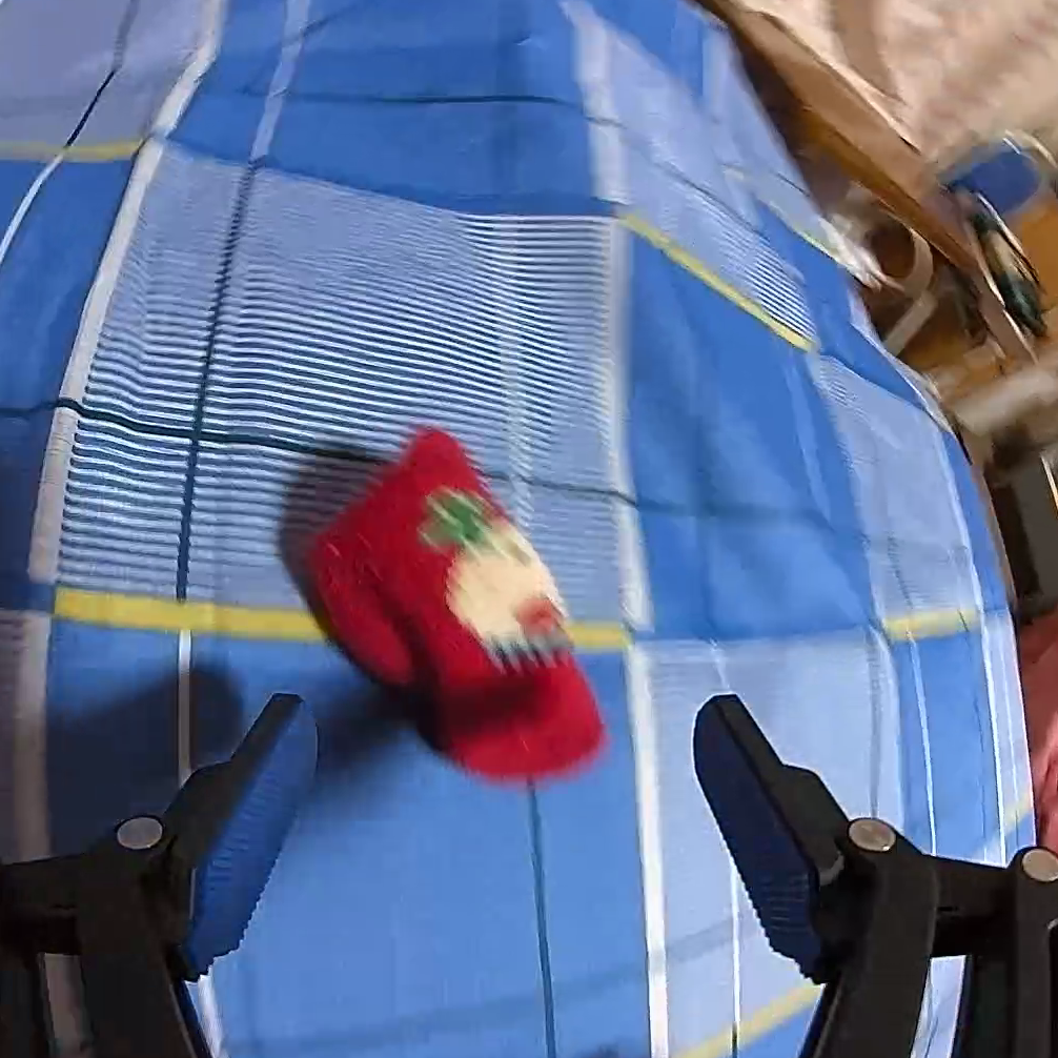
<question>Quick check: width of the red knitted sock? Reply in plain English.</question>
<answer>Roughly 2 inches.</answer>
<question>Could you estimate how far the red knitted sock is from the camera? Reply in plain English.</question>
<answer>The red knitted sock sits about 6 inches away.</answer>
